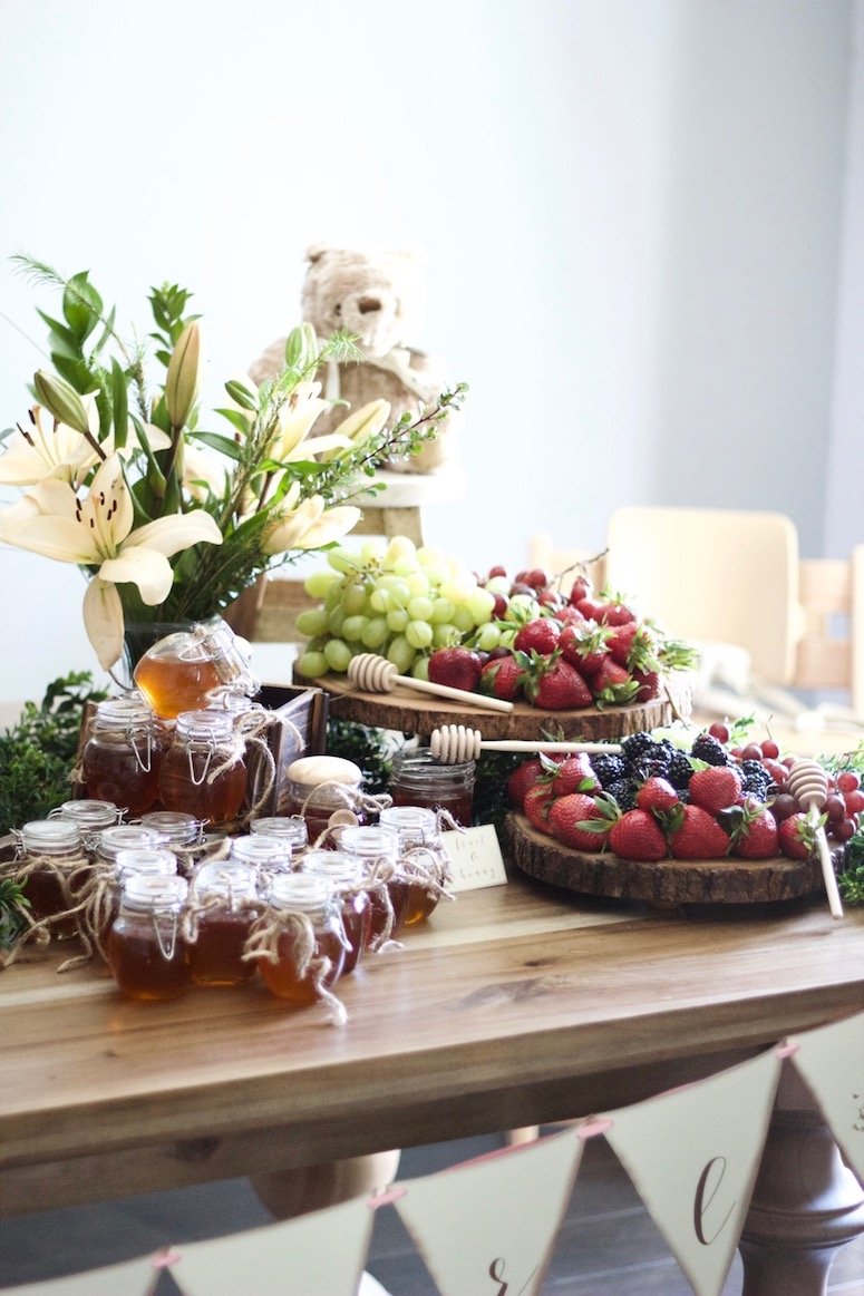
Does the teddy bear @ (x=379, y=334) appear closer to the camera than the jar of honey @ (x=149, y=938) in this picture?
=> No
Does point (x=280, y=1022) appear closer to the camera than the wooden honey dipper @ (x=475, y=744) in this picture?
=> Yes
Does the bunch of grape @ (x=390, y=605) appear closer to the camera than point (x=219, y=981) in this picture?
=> No
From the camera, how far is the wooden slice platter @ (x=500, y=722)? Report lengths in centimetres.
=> 151.6 centimetres
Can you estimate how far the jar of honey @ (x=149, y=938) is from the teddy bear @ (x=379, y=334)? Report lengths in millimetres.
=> 739 millimetres
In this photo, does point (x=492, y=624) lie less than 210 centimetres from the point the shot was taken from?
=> Yes
